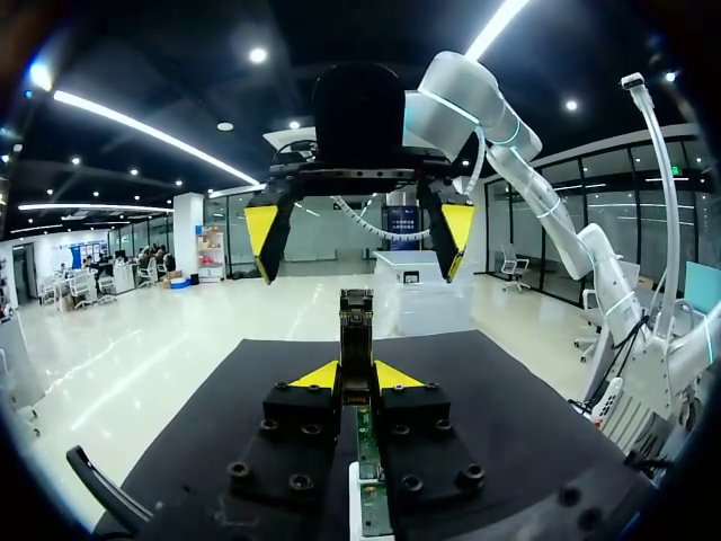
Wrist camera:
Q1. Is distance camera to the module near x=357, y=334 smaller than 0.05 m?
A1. nope

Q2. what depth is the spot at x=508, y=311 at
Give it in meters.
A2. roughly 2.93 m

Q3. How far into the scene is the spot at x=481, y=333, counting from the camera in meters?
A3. roughly 0.62 m

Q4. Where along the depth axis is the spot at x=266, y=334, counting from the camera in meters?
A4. roughly 2.39 m

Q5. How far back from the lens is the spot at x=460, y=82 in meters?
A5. roughly 0.21 m

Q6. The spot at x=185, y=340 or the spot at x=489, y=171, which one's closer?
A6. the spot at x=185, y=340

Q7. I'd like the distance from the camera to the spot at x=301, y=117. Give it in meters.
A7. roughly 2.69 m

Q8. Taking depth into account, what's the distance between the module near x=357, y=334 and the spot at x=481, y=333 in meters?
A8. roughly 0.63 m

